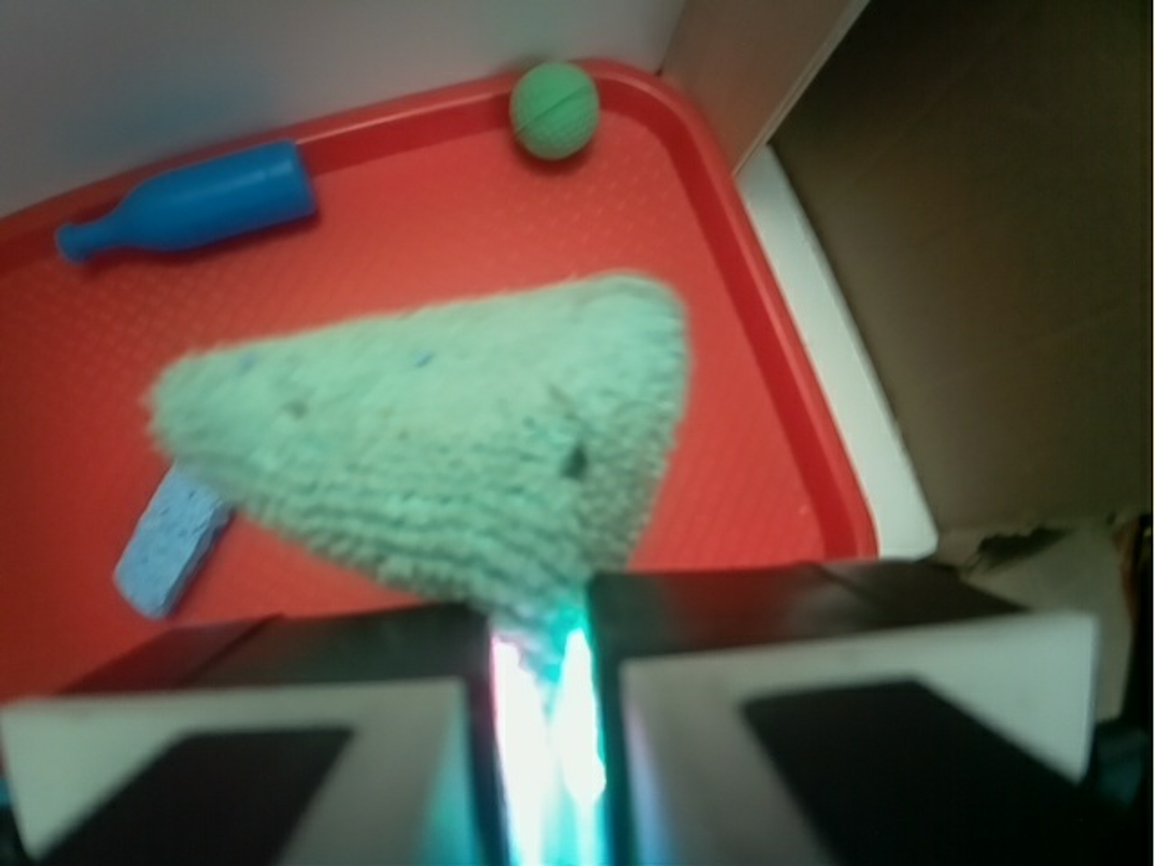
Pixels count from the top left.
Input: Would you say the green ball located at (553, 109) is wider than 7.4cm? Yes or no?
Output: no
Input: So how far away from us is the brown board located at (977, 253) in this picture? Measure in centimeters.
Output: 23.8cm
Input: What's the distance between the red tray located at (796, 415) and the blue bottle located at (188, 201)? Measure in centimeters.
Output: 30.0cm
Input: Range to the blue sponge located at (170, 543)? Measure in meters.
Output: 0.237m
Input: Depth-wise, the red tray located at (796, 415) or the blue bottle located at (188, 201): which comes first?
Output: the blue bottle
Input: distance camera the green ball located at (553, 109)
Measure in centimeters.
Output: 27.9cm
